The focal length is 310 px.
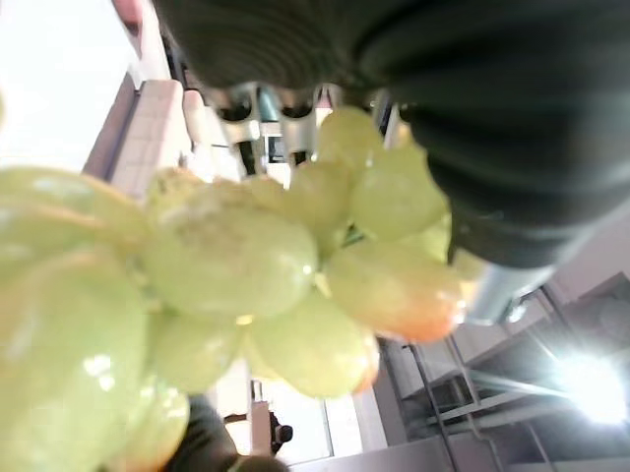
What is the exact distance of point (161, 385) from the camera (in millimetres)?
80

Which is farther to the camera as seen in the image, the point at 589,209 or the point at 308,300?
the point at 308,300

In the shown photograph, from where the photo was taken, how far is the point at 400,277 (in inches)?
3.09

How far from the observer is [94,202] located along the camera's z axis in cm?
8.2

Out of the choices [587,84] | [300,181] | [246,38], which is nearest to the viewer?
[587,84]

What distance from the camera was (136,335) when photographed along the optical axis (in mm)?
70

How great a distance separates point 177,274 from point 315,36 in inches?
2.36

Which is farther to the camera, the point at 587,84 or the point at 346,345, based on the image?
the point at 346,345

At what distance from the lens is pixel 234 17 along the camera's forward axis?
0.202 ft

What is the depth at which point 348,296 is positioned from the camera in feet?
0.275

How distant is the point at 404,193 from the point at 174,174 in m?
0.075

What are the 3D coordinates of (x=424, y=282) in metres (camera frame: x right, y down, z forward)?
(0.026, 0.007, 0.078)

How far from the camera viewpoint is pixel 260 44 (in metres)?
0.067

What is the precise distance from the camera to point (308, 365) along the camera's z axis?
3.22 inches

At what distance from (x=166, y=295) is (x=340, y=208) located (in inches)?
2.06

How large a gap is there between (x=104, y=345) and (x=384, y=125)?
0.339ft

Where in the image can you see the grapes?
(225, 265)

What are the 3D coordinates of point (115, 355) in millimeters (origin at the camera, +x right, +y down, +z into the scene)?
(-44, 22, 66)
